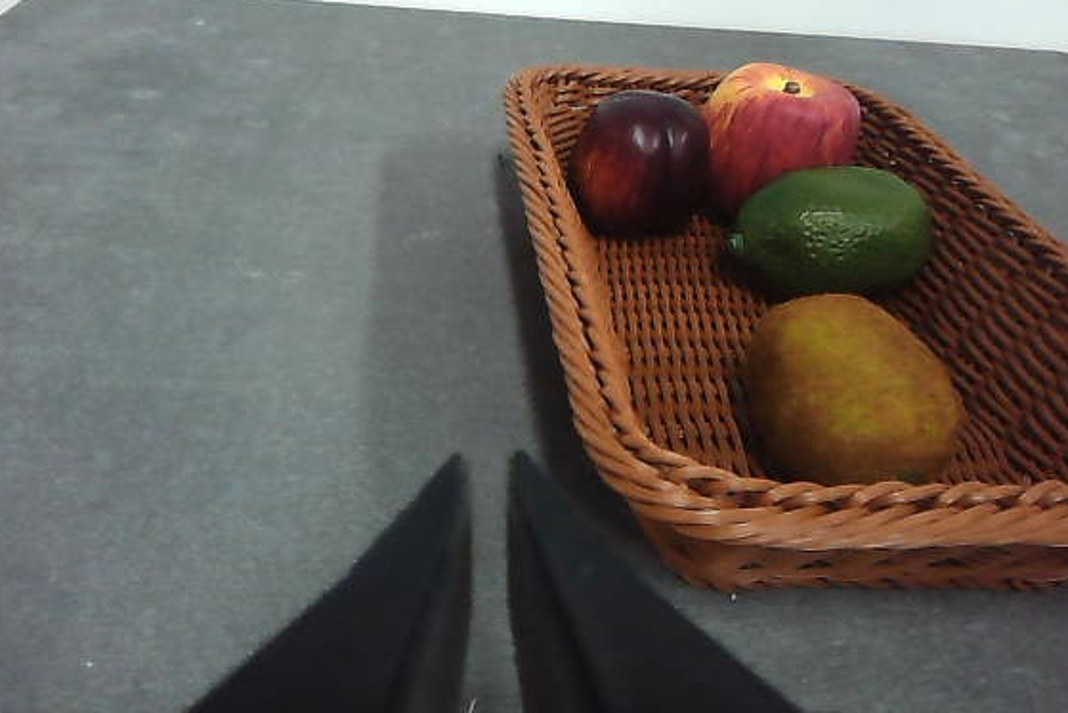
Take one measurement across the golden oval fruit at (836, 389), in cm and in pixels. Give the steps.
Real size ≈ 6.3 cm
Edges: (744, 389), (954, 389)
Size in the image = 954 − 744 = 210 px
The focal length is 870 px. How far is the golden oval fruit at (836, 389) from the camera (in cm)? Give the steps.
Depth = focal length × real size / size in the image = 870 × 6.3 / 210 = 26.1 cm
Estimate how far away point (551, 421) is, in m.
0.30
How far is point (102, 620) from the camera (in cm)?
22.6
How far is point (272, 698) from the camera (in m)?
0.07
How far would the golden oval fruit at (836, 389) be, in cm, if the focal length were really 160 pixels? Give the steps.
Depth = focal length × real size / size in the image = 160 × 6.3 / 210 = 4.8 cm
